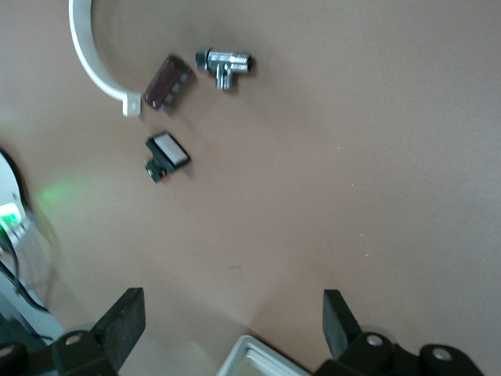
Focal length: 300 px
- Pushing the metal fitting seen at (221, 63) in a straight line until it touches the white curved clamp: which way does the metal fitting travel in the camera's view, right or left?
- Left.
- Which side of the gripper, from the camera's view, would a correct description put the white curved clamp on, left or right?
- Left.
